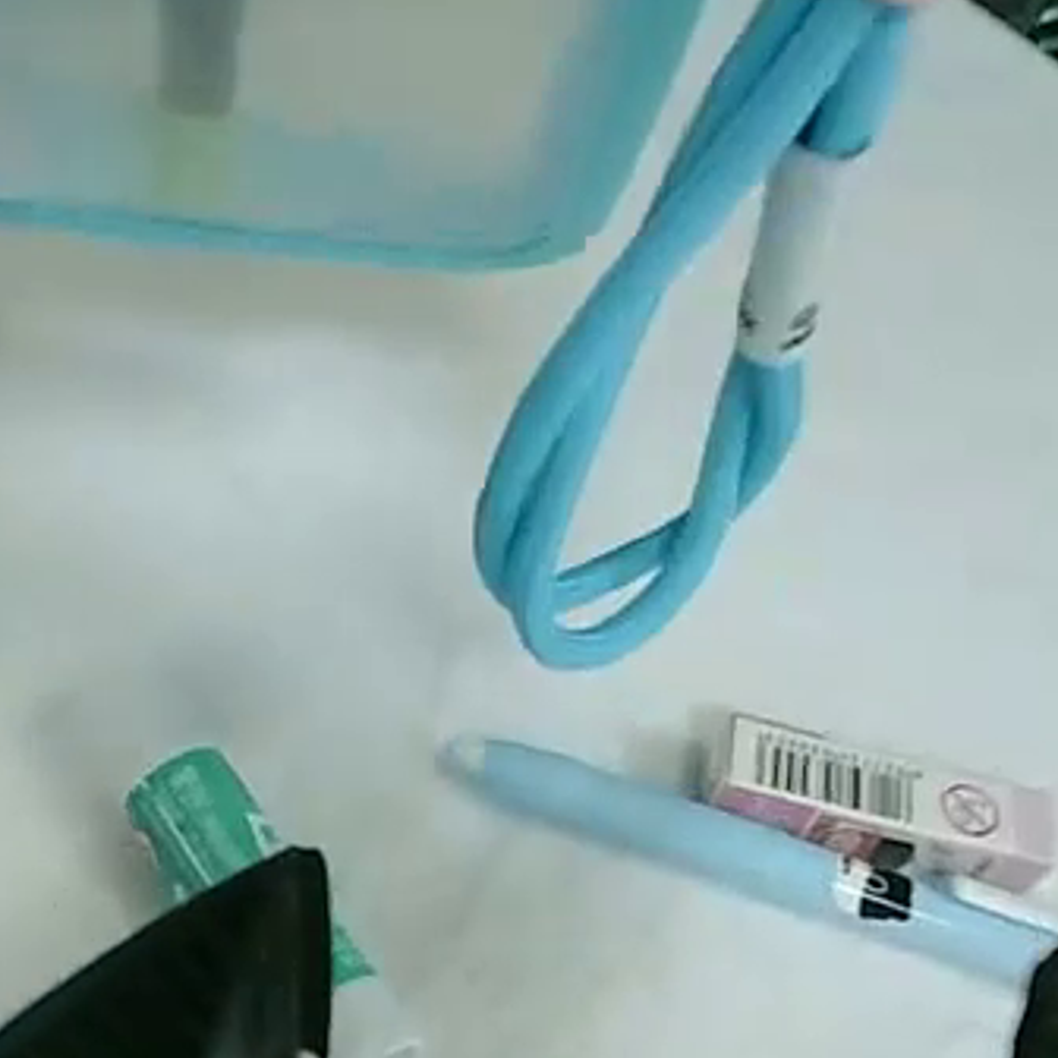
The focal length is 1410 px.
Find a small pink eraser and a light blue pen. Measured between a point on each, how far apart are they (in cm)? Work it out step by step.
Small pink eraser: pixel (864, 801), depth ≈ 25.5 cm
Light blue pen: pixel (562, 791), depth ≈ 26.2 cm
Offset in the image plane ≈ 5.4 cm
Depth offset = 26.2 − 25.5 = 0.7 cm
Straight-line distance = √(offset in the image plane² + depth offset²) = √(5.4² + 0.7²) = 5.4 cm
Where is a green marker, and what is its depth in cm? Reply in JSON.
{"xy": [190, 807], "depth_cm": 22.9}
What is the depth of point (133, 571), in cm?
28.5
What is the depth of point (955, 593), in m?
0.309
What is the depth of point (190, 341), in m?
0.328
